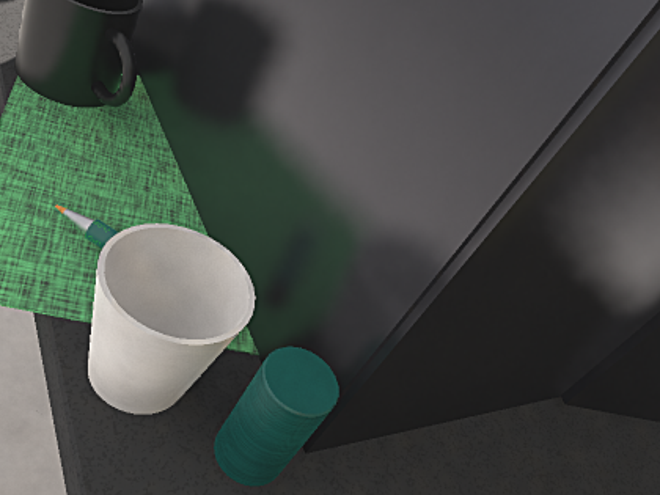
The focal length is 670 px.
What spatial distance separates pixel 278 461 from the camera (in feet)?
1.132

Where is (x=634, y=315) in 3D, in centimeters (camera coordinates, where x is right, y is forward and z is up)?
(20.9, 45.3, -4.7)

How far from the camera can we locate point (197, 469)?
35.4 centimetres

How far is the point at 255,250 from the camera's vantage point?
1.413 feet

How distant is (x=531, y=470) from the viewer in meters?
0.465

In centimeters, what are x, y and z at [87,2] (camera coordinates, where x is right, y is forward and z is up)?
(-18.9, 54.0, 19.1)

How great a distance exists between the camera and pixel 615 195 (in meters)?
0.302

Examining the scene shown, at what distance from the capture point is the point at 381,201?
0.331 meters

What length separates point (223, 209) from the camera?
46.5 cm

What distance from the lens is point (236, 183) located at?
45.1cm

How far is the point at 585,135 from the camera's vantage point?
25.4 centimetres

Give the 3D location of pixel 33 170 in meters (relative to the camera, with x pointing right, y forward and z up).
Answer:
(-0.197, 0.454, 0.051)

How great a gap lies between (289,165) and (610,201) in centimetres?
18.0
